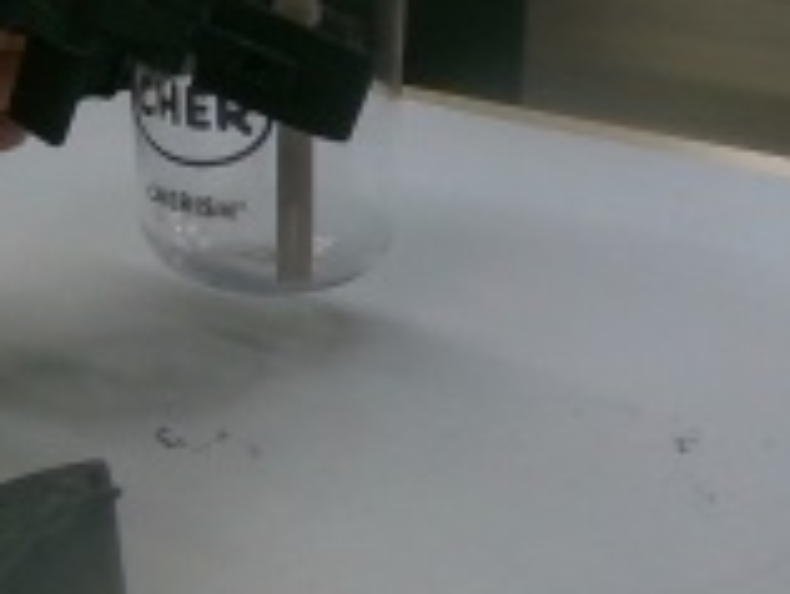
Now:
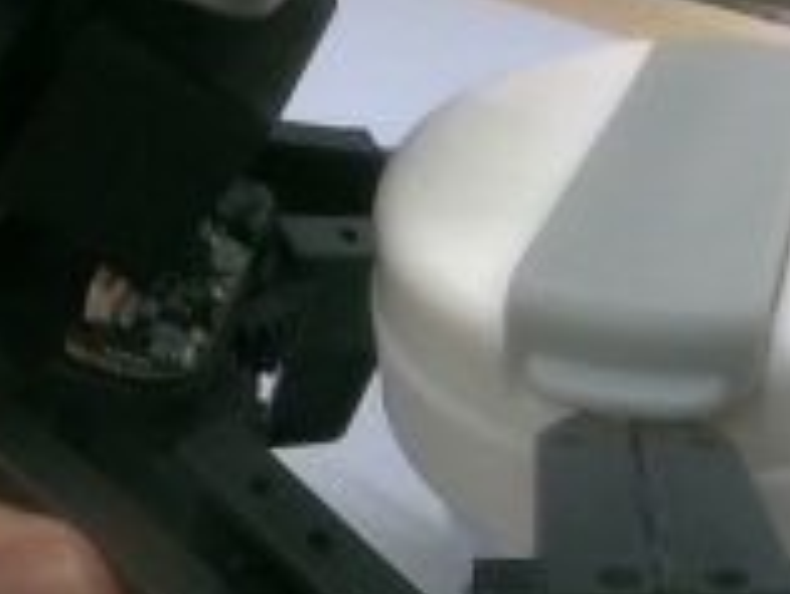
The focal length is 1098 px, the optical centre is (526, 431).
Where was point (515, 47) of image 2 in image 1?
hidden
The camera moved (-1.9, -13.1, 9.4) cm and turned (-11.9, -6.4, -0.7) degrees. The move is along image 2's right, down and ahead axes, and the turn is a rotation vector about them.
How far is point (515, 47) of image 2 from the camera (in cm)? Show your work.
Match in image 1: hidden, so can't triangulate
Depth by eye ≈ 44.6 cm
